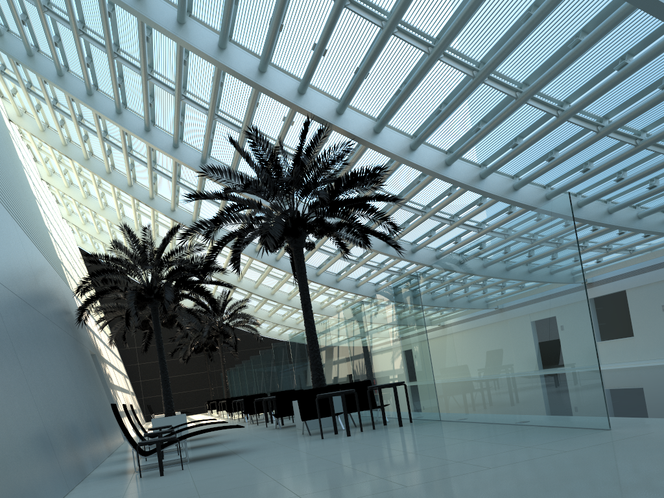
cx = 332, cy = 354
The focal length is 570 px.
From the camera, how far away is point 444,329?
9.31 m

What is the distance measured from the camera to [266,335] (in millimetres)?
42844

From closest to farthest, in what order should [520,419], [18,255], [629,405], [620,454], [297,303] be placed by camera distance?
[620,454] < [520,419] < [629,405] < [18,255] < [297,303]

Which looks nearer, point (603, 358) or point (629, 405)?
point (629, 405)

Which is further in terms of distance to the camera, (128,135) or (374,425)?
(128,135)

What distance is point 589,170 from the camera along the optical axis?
42.3 ft

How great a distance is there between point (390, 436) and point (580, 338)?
336cm

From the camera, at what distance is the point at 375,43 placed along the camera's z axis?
10.5 metres

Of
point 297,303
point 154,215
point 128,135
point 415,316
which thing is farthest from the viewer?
point 297,303

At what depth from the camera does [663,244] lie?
17.8 meters

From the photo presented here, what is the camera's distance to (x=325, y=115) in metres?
12.8

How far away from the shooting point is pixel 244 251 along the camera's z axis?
24398 millimetres

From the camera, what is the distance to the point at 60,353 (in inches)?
472

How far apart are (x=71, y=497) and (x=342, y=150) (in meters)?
8.73

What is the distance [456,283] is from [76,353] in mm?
10669

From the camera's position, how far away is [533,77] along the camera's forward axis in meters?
10.6

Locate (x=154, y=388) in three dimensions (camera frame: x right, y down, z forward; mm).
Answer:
(-12784, 2489, 40750)

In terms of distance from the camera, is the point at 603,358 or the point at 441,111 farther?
the point at 603,358

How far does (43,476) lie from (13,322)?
2.87 m

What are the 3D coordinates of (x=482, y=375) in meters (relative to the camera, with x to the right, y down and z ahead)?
(2.24, 0.31, 8.39)

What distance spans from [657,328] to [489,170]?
10150mm

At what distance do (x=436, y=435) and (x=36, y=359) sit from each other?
253 inches

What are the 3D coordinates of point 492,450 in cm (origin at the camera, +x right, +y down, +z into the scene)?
(170, 102, 598)
